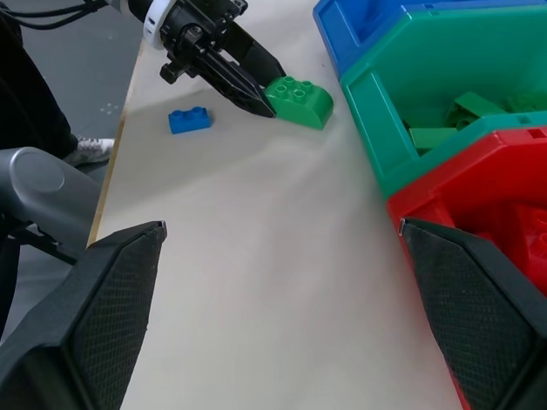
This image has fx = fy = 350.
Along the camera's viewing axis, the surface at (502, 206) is 7.3 inches out.
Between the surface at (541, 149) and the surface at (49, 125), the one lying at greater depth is the surface at (49, 125).
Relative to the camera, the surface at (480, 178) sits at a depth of 6.6 inches.
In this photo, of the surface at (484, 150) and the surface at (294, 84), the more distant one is the surface at (294, 84).
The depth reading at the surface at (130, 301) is 2.9 inches.
